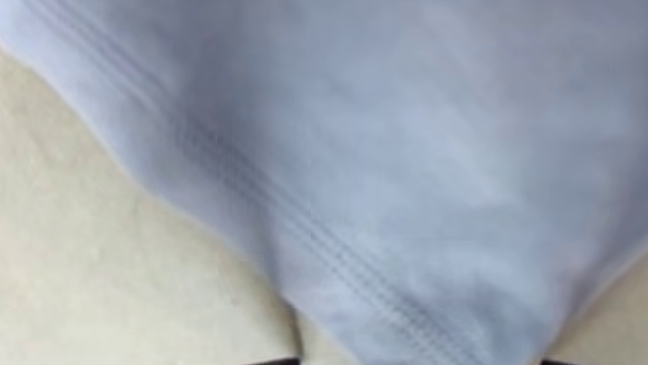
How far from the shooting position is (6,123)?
0.108m

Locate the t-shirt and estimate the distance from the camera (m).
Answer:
[437, 76], 0.092 m

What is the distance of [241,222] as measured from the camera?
4.25 inches

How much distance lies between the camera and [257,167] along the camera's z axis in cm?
10.3

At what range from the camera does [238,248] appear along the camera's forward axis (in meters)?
0.110

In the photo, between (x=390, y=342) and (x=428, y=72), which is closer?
(x=428, y=72)

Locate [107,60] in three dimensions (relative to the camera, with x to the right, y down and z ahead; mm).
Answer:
(-47, -27, 99)

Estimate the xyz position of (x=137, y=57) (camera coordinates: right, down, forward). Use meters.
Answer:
(-0.039, -0.026, 0.098)

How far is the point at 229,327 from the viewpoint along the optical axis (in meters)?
0.118

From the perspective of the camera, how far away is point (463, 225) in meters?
0.101

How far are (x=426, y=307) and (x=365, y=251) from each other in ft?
0.064

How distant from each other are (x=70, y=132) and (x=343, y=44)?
65 mm

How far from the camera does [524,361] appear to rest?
0.111 m

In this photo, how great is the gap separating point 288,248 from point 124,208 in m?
0.040

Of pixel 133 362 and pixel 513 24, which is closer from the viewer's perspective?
pixel 513 24

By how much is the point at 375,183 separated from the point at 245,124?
1.13 inches

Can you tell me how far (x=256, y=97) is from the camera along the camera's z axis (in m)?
0.098
